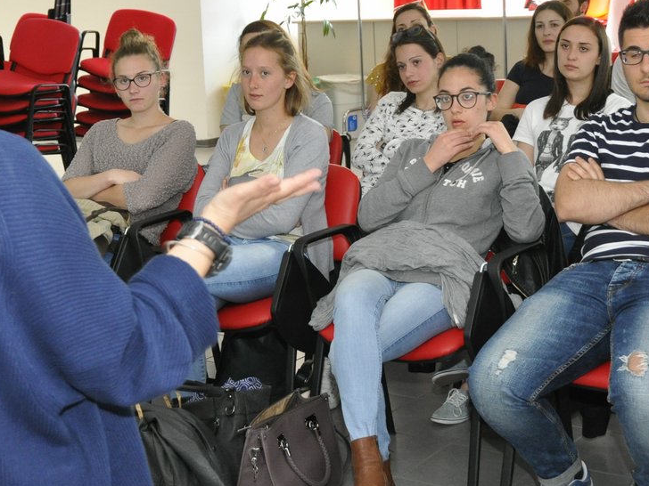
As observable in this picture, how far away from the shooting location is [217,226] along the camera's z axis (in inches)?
59.2

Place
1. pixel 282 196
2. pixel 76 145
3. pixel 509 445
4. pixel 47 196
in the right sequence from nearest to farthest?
pixel 47 196 < pixel 282 196 < pixel 509 445 < pixel 76 145

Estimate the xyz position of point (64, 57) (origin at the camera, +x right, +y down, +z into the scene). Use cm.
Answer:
(-186, -133, 834)

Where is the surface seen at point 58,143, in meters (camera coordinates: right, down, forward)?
(-1.95, -0.73, 8.57)

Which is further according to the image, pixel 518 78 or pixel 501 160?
pixel 518 78

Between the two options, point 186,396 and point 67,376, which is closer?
point 67,376

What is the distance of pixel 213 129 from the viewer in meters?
10.7

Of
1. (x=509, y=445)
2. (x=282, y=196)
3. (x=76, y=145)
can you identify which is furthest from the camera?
(x=76, y=145)

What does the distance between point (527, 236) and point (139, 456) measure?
214 cm

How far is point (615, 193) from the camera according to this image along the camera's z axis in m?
3.13

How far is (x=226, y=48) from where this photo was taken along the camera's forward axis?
10.5 meters

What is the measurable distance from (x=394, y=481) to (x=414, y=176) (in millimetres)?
891

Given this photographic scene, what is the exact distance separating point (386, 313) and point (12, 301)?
2067mm

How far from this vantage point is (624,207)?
3119 mm

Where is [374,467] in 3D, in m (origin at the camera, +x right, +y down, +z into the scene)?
(0.13, 0.59, 3.15)

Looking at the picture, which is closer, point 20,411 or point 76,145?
point 20,411

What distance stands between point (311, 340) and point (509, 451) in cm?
70

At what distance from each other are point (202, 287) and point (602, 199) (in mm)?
1920

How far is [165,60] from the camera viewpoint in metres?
9.27

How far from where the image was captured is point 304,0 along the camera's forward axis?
1052 centimetres

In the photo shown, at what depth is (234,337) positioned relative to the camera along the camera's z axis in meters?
3.84

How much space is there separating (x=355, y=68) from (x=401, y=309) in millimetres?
7738

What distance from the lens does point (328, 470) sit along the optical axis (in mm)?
3258
